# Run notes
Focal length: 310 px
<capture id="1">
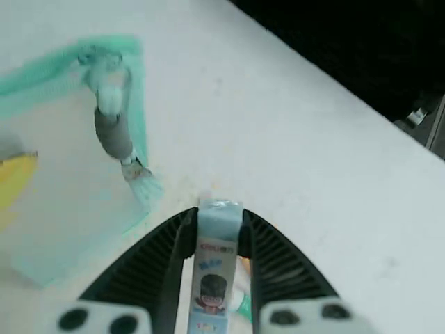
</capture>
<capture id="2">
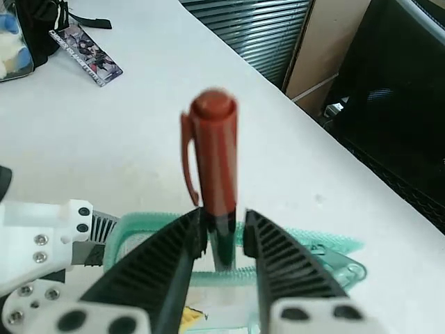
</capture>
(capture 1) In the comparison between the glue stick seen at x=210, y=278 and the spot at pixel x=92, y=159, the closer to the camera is the glue stick seen at x=210, y=278.
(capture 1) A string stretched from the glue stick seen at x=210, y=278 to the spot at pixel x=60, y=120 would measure 31 centimetres.
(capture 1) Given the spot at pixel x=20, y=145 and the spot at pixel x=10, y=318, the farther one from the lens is the spot at pixel x=20, y=145.
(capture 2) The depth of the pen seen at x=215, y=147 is 10 centimetres.
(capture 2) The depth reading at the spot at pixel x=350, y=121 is 73 centimetres.
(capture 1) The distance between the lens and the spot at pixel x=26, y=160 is 34 centimetres.
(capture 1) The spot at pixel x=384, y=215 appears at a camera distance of 42 centimetres.
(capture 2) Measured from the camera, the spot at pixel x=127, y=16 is 62 centimetres away.
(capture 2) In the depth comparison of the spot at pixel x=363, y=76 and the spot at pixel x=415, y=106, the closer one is the spot at pixel x=415, y=106.
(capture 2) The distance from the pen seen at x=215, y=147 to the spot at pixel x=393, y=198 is 48 centimetres.
